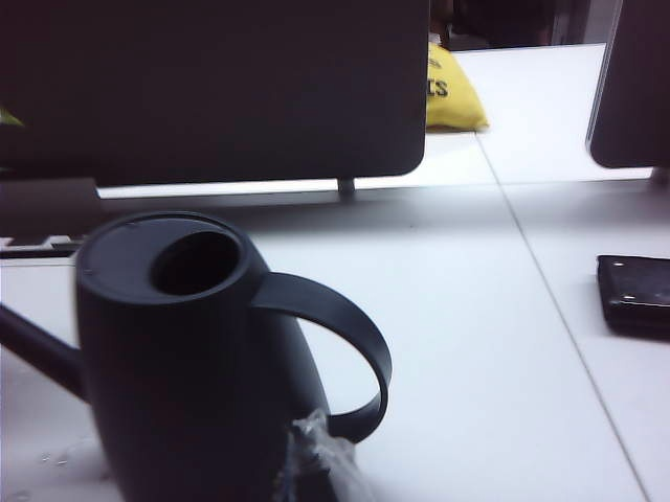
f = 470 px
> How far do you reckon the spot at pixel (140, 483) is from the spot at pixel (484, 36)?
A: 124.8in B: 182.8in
A
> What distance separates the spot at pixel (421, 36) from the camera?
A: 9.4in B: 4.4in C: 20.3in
C
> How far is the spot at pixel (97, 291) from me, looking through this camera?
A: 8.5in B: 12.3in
A
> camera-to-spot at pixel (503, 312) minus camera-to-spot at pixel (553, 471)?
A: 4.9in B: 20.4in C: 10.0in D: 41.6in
A
